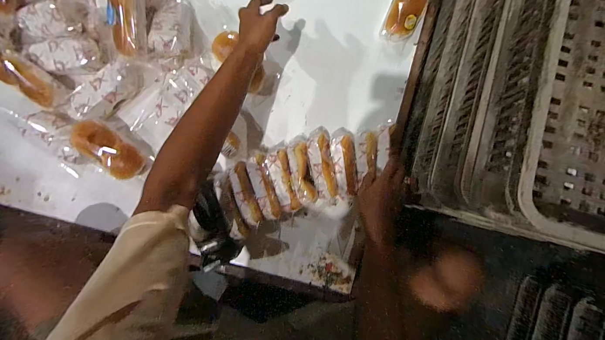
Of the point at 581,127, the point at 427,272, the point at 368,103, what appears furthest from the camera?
the point at 368,103

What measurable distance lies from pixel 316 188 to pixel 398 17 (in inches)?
16.36

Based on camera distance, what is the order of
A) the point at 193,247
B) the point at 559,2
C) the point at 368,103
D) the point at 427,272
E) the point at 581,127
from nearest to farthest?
the point at 559,2 < the point at 581,127 < the point at 427,272 < the point at 193,247 < the point at 368,103

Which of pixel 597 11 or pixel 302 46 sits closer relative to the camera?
pixel 597 11

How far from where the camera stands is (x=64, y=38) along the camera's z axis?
21.37 inches

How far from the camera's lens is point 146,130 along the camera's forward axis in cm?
59.1

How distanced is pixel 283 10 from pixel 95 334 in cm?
50.3

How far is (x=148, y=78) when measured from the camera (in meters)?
0.593

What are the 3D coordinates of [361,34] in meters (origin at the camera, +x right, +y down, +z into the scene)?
(0.137, -0.316, 0.618)

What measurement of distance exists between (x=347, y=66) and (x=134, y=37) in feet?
1.421

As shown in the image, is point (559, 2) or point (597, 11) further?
point (597, 11)

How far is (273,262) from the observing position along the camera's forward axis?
23.88 inches

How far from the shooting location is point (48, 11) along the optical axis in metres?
0.510

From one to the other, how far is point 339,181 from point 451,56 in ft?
1.106

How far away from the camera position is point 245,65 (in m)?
0.426

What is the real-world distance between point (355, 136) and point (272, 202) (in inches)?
8.74

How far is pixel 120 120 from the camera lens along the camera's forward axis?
23.41 inches

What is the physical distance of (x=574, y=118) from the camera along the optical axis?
0.369 metres

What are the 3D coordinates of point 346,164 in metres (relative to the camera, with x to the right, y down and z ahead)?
(0.091, -0.011, 0.549)

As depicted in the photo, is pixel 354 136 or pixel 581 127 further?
pixel 354 136

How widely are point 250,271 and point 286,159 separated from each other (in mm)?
267

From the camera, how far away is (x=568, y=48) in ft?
1.237

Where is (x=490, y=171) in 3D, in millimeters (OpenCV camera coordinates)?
(251, 3, 355)
